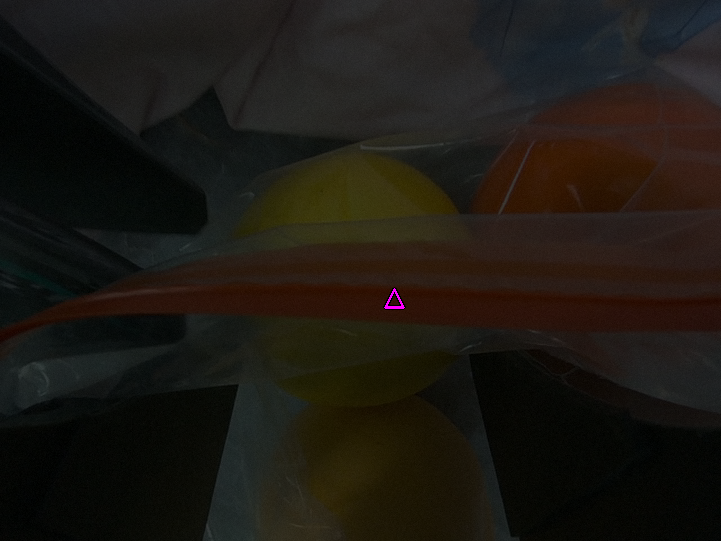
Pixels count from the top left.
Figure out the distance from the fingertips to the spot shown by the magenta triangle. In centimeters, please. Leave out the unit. 7.5
